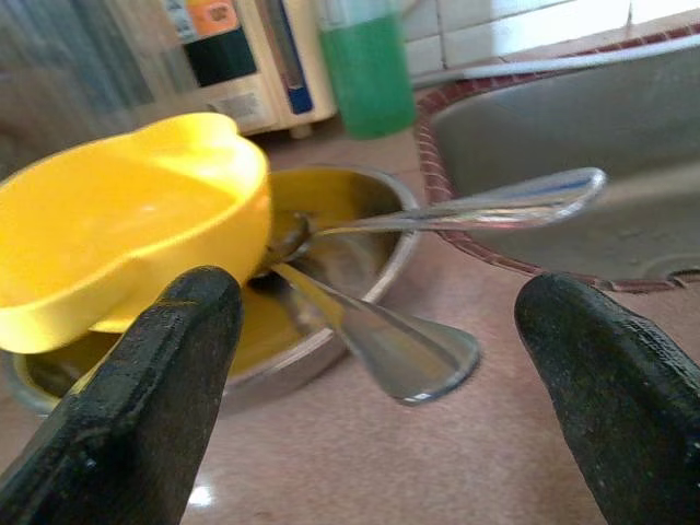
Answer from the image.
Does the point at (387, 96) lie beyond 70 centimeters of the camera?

no

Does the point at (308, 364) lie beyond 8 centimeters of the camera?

yes

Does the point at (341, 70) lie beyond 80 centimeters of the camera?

no

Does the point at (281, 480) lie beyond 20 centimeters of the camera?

no

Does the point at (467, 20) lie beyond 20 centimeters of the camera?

yes

